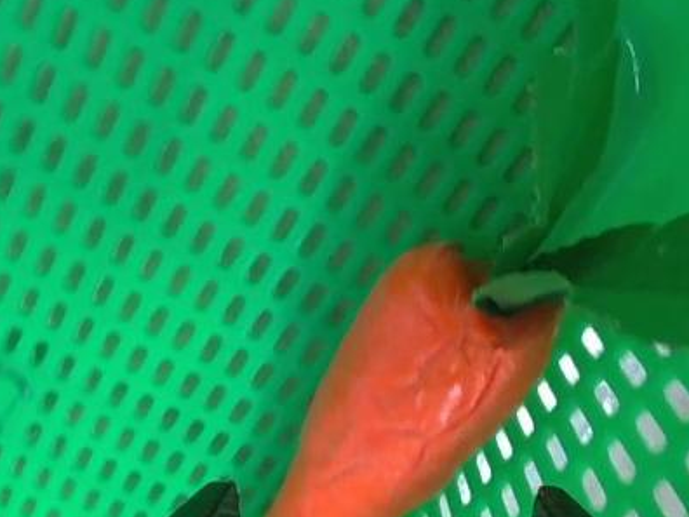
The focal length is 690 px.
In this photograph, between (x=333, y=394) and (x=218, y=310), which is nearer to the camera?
(x=333, y=394)

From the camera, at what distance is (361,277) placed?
5.75 inches

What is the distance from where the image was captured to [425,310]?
11.5 centimetres

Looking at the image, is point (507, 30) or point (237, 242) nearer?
point (507, 30)

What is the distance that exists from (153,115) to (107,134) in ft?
0.035

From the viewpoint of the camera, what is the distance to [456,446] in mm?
117

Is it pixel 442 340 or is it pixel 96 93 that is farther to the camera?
pixel 96 93

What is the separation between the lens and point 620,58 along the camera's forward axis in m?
0.119

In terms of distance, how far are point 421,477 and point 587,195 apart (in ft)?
0.201

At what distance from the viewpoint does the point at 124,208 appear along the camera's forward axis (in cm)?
14.6

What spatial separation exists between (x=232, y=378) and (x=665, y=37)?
0.370 feet

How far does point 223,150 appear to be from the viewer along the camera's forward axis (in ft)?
0.455

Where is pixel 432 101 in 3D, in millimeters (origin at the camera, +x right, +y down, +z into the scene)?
(17, -30, 131)

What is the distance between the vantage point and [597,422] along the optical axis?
0.116m

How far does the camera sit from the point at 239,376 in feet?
0.523

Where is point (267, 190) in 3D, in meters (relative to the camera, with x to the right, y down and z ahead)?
(-0.016, -0.014, 0.141)

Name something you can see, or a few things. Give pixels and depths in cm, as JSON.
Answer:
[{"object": "green basket", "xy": [89, 138], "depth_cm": 14.0}]
